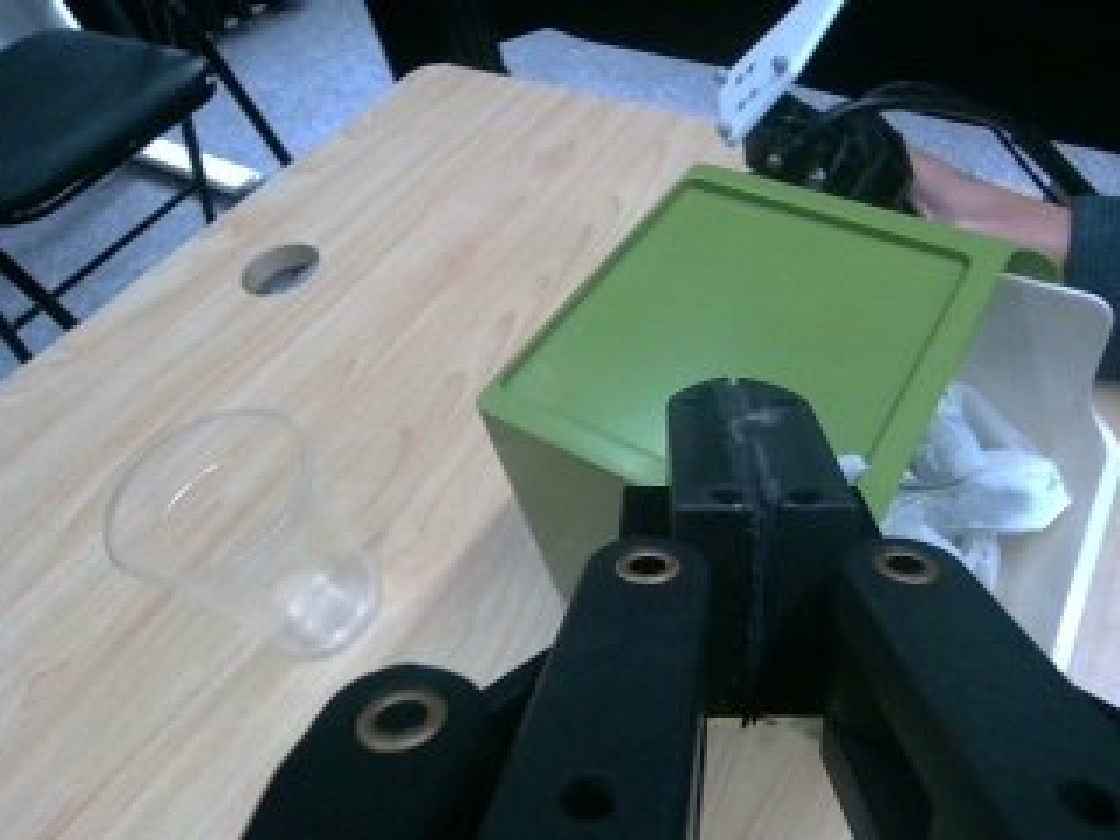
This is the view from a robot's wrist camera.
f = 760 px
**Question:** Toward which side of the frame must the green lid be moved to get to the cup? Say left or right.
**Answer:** Left.

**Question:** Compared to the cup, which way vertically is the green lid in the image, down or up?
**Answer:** Up.

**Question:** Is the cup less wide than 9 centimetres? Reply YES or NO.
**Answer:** YES.

